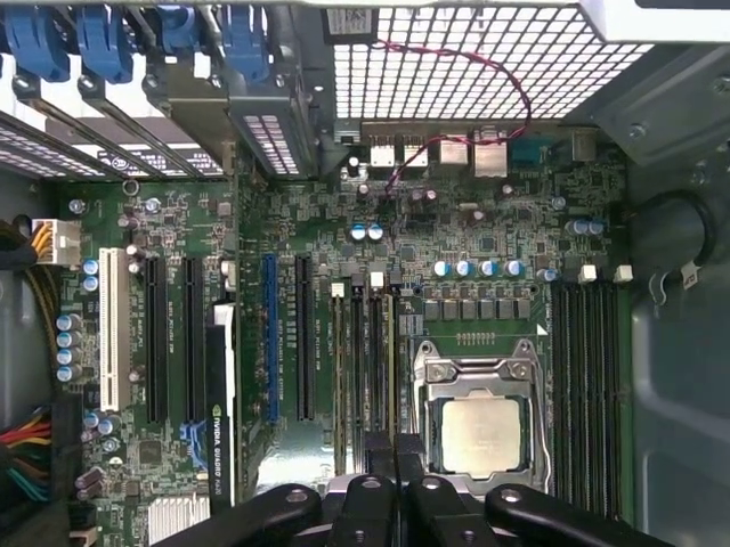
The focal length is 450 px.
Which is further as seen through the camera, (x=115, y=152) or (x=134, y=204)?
(x=134, y=204)

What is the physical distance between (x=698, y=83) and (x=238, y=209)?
173 mm

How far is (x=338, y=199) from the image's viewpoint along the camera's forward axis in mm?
255

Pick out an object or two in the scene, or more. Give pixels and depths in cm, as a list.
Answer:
- processor socket (480, 432): 24.8 cm

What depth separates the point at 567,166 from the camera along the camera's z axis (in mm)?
247

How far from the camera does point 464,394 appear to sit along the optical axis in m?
0.249

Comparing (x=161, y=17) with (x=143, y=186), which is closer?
(x=161, y=17)

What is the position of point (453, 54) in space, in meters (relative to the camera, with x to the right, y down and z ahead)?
(0.029, -0.073, 0.146)

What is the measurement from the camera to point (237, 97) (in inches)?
5.67

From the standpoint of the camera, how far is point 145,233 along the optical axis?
0.250 meters

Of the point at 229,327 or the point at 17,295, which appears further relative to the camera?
the point at 17,295

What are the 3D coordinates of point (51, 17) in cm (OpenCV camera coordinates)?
(-9.1, -7.7, 13.1)

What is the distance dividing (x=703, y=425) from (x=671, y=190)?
4.47 inches

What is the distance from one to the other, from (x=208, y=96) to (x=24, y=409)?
0.627 feet

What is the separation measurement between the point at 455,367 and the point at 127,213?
202 mm

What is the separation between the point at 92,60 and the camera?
13.2 cm

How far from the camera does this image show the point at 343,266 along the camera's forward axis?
0.253 m

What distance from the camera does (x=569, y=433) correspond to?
0.839 ft
